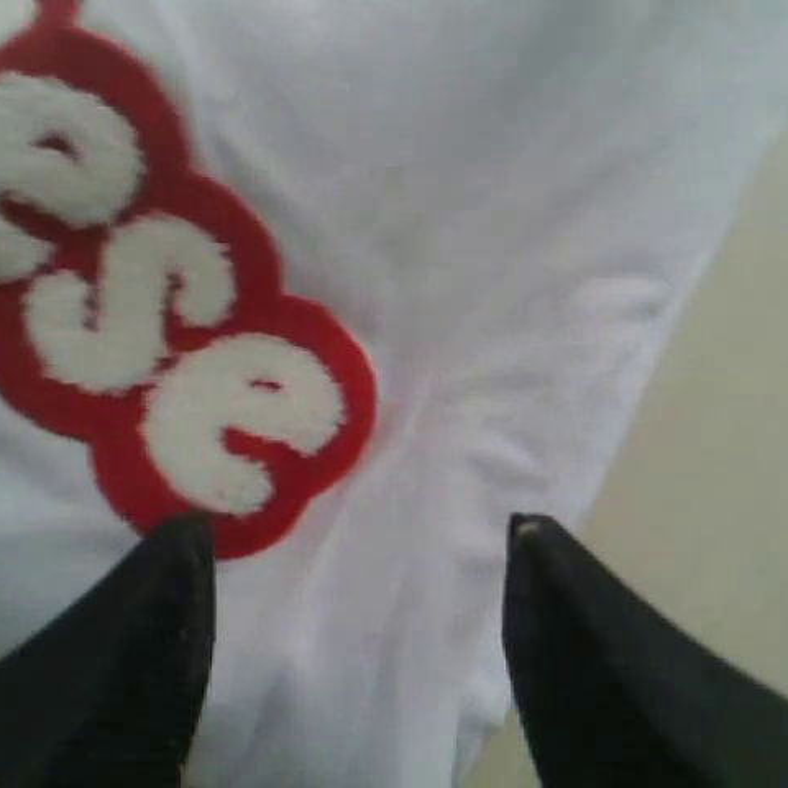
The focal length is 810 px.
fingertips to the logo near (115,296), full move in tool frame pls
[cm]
Shift 5.5 centimetres left, 2.2 centimetres up and 7.2 centimetres forward.
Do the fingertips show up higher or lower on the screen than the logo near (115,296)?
In the 2D image, the fingertips appear lower than the logo near (115,296).
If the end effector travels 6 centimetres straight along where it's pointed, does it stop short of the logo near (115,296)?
yes
